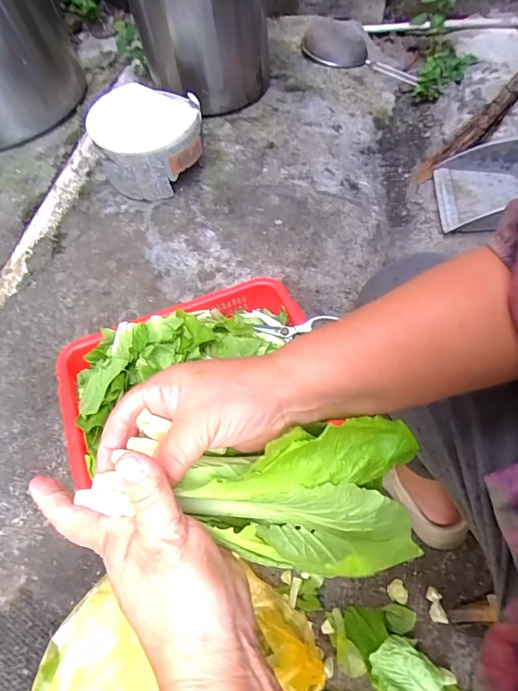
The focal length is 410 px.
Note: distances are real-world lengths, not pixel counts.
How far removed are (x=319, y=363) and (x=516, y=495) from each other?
179 millimetres

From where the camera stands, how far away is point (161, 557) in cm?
19.3

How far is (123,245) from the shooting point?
3.439ft

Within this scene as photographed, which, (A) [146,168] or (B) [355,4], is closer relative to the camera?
(A) [146,168]

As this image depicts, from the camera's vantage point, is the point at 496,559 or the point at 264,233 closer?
the point at 496,559

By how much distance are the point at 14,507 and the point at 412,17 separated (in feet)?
7.399

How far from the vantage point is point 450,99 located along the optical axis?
1444mm

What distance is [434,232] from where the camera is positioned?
106.1 cm

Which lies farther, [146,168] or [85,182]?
[85,182]

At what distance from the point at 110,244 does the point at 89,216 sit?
0.153 meters

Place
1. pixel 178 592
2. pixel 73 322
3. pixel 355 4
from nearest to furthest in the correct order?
pixel 178 592
pixel 73 322
pixel 355 4

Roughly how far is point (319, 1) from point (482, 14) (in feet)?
2.191

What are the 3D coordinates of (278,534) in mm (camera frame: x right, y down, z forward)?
(13, 125, 270)

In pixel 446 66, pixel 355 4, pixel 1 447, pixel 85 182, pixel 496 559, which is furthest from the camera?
pixel 355 4

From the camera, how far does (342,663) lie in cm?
56.7

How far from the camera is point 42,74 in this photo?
1373 mm

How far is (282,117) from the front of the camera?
4.431 ft

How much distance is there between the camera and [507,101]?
40.07 inches

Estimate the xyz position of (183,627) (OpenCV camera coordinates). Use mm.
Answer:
(-33, 124, 180)

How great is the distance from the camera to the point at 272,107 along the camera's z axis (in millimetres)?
1393

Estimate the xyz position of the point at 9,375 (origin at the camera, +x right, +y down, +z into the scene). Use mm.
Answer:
(-533, 64, 874)

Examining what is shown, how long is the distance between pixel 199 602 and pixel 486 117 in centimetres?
127.0

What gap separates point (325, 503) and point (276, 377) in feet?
0.294
